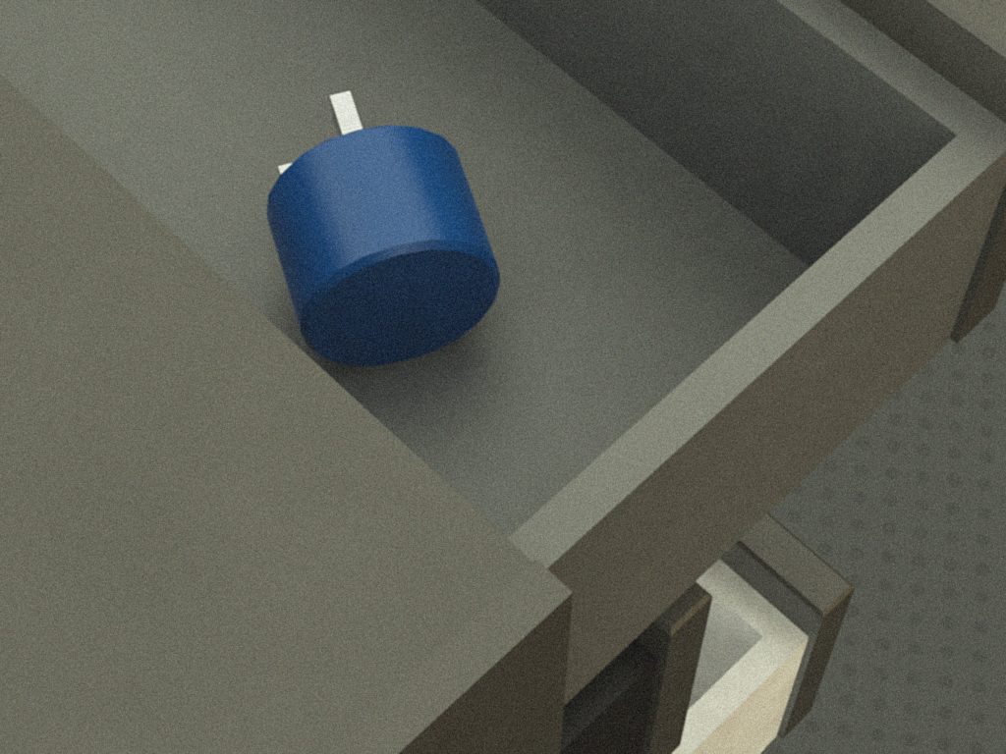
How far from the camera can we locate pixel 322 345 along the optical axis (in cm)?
41.5

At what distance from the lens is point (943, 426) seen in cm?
87.4

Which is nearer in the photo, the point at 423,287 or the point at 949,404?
the point at 423,287

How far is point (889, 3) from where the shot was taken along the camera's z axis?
37.9 centimetres

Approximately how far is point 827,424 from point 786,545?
5.05 inches

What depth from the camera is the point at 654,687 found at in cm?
44.3

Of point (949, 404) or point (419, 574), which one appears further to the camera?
point (949, 404)

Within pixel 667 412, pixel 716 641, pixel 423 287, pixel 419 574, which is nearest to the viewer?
pixel 419 574

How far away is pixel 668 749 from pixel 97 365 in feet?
0.69

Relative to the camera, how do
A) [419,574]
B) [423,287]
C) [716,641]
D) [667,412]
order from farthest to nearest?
[716,641], [423,287], [667,412], [419,574]

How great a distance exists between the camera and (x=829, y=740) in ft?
2.65

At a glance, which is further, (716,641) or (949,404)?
(949,404)

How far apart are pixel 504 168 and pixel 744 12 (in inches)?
2.91

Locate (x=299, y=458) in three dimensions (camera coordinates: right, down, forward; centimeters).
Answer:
(-3.0, 1.2, 31.5)

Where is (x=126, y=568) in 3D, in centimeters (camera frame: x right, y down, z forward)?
(-5.4, 2.7, 30.6)

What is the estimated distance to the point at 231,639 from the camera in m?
0.30

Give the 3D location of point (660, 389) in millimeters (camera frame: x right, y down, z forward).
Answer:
(31, 2, 428)

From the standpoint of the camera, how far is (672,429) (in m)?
0.35

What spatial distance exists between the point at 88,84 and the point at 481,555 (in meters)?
0.20

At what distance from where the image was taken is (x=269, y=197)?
16.40 inches

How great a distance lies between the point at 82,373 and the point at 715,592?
10.03 inches

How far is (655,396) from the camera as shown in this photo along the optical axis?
0.43m
